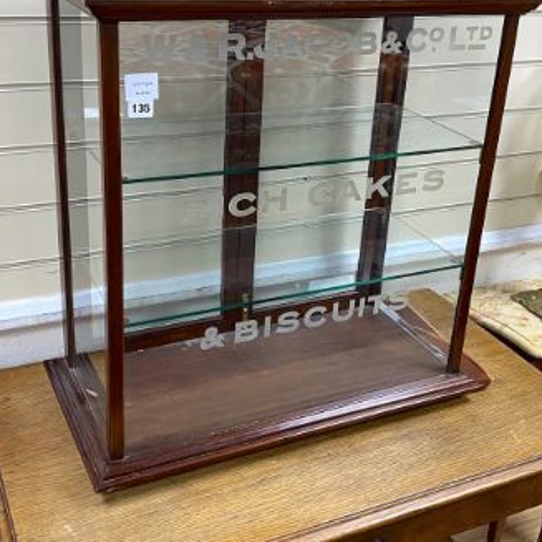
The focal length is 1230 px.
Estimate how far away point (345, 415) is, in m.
1.814
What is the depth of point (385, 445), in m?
1.799
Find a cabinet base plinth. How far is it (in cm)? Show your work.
Location: (254, 391)
Edges: (72, 428), (473, 362)
Apparent size = sqrt((473 - 72)^2 + (428 - 362)^2) = 406 px
Real size: about 61.0 cm
Distance from the camera = focal length * real size / apparent size = 1230 * 61.0 / 406 = 184.8 cm
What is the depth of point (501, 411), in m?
1.897
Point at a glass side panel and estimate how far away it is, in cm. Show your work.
Location: (83, 193)
Edges: (73, 7), (96, 411)
Apparent size = sqrt((96 - 73)^2 + (411 - 7)^2) = 405 px
Real size: about 57.0 cm
Distance from the camera = focal length * real size / apparent size = 1230 * 57.0 / 405 = 173.1 cm
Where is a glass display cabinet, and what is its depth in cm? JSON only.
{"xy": [262, 199], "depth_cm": 183.8}
